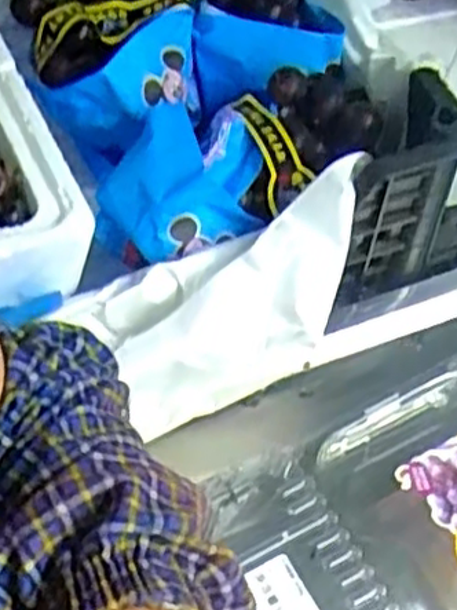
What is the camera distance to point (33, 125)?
518 millimetres

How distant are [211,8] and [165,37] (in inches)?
1.70

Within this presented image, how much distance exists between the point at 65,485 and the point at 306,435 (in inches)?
13.22

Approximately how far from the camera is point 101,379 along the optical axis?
1.225ft

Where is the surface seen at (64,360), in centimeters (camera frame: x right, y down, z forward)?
(-7.3, 2.4, 36.9)

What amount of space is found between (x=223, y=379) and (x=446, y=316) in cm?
21.6

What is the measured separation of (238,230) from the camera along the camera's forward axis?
551 millimetres

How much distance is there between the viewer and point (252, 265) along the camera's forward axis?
19.71 inches

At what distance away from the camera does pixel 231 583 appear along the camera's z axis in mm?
303

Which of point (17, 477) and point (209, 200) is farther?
point (209, 200)

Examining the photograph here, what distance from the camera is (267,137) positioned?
0.560 metres

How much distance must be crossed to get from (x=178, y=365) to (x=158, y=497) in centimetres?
20.3

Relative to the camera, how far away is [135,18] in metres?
0.587

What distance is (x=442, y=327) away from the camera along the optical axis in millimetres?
646

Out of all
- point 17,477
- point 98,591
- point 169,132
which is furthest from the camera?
point 169,132

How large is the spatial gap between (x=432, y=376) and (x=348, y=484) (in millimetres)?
95

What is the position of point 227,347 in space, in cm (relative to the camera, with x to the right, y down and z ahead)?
(-0.1, 2.6, 50.1)

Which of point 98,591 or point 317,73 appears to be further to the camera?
point 317,73

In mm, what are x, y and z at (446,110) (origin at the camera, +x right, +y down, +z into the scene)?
(129, -115, 524)

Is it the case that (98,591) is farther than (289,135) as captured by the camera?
No

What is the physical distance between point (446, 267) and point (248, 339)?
22.0 centimetres

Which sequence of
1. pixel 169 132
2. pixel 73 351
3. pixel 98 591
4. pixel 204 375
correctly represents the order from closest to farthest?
pixel 98 591, pixel 73 351, pixel 204 375, pixel 169 132

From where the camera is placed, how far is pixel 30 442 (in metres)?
0.332
